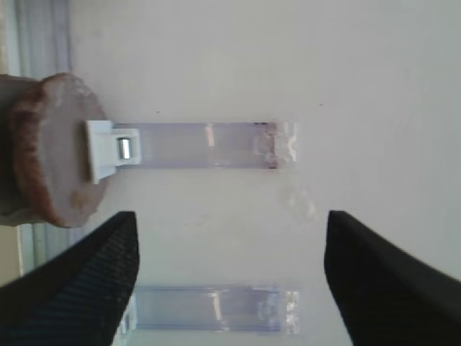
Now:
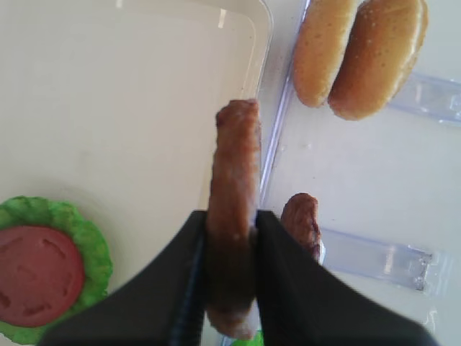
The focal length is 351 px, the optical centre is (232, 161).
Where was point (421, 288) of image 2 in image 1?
[278, 168]
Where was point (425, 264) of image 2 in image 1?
[275, 138]
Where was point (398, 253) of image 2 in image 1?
[241, 133]
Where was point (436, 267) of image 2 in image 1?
[289, 140]
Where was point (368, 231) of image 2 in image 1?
[200, 115]
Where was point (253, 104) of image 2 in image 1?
moved
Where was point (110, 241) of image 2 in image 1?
out of view
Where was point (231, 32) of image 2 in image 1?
out of view
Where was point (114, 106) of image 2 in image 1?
out of view
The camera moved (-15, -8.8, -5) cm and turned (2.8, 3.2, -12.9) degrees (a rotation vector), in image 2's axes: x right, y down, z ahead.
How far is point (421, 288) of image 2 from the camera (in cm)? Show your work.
Same point in image 1: (278, 168)
Lens distortion: small
Without the rotation = (278, 168) rotated by (-2.8, -3.2, 12.9) degrees = (254, 193)
Shift in x = 254 − 421 = -167 px
Pixels from centre = 254 − 232 = 22 px
Depth = (focal length × move right − pixels from centre × move ahead) / shift = (351 × (-15) − 22 × (-5)) / (-167) = (-5265 − (-110)) / (-167) = -5155 / (-167) = 30.9 cm
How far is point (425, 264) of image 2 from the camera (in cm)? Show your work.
Same point in image 1: (275, 138)
Lens distortion: small
Without the rotation = (275, 138) rotated by (-2.8, -3.2, 12.9) degrees = (257, 163)
Shift in x = 257 − 425 = -168 px
Pixels from centre = 257 − 232 = 25 px
Depth = (focal length × move right − pixels from centre × move ahead) / shift = (351 × (-15) − 25 × (-5)) / (-168) = (-5265 − (-125)) / (-168) = -5140 / (-168) = 30.6 cm
